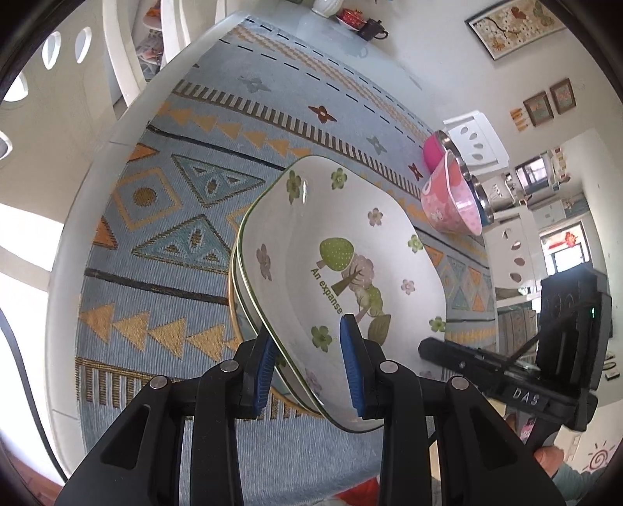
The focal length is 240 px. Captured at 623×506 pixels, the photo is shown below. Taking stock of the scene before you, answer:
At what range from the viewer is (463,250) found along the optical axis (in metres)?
0.40

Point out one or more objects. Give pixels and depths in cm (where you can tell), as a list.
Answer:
- similar plate (243, 311)
- pink bowl (452, 198): 27.8 cm
- blue patterned cloth (187, 218): 15.6 cm

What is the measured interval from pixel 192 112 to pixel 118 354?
213 mm

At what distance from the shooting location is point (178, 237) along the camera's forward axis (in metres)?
0.15

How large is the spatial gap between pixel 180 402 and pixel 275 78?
0.35m

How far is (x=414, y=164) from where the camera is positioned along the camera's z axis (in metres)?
0.38

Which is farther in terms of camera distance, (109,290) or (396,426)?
(109,290)

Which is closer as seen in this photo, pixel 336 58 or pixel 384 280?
pixel 384 280

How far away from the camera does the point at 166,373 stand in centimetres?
12.1

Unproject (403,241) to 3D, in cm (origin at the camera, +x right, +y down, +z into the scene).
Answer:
(8.9, -1.7, 21.2)

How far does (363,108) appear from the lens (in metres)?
0.35

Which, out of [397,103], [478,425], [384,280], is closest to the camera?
[478,425]

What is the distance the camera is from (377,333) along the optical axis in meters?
0.18

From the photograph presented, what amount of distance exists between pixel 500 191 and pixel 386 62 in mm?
4235

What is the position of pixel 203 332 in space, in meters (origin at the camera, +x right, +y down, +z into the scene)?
(-0.070, 0.048, 0.143)

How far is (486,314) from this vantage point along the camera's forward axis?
0.41m

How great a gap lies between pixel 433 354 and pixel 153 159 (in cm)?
26.9

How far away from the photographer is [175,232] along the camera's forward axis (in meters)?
0.15
